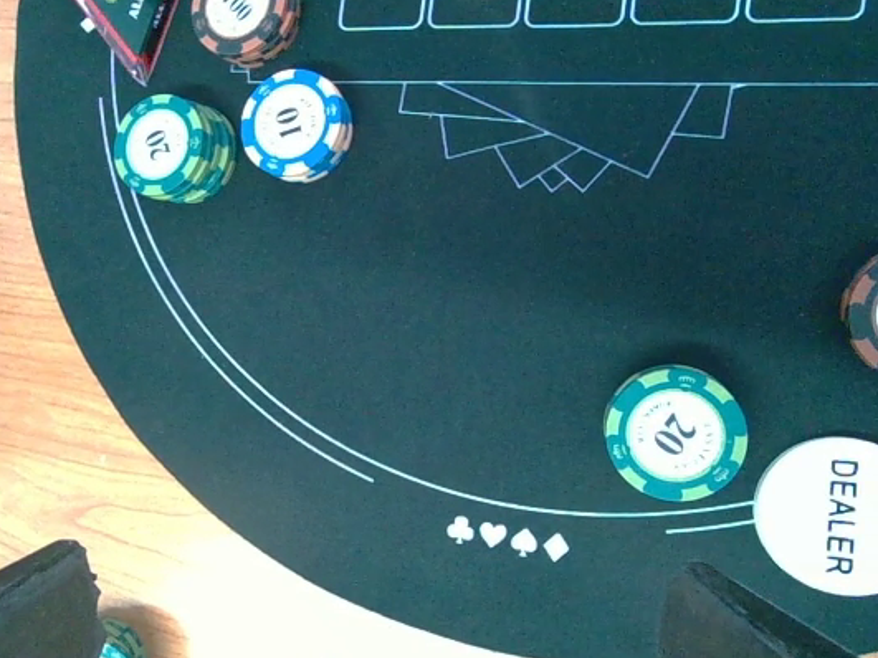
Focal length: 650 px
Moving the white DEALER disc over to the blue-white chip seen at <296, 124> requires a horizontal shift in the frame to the left.
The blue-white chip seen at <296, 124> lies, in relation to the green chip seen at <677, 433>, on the left side of it in the image.
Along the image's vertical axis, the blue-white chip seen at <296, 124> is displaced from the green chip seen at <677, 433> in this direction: up.
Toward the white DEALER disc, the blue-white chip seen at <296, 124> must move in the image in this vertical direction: down.
